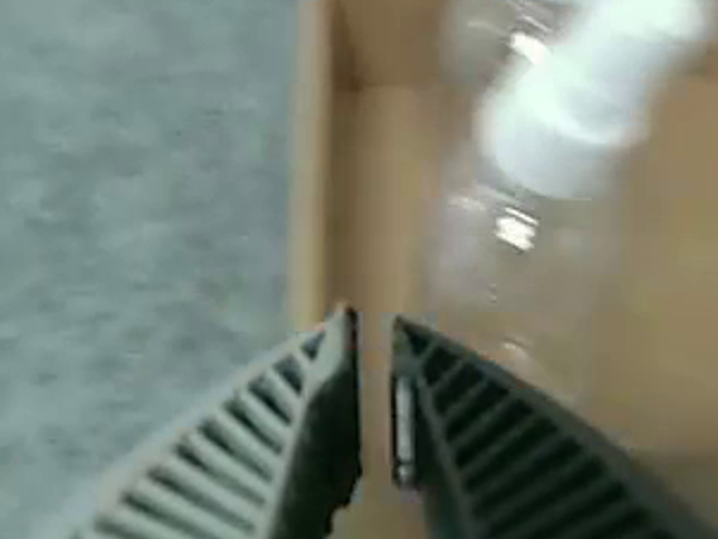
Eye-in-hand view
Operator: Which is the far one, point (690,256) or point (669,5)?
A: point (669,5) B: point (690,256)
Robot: B
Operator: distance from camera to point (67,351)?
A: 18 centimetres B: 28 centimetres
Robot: B
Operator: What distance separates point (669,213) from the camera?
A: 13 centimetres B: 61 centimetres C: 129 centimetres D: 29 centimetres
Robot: D
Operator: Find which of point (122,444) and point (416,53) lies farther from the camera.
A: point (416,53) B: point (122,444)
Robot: A
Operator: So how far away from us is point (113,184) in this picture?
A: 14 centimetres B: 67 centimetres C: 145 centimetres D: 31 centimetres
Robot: D
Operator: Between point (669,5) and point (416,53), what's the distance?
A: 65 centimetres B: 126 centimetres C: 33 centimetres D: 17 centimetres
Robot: D
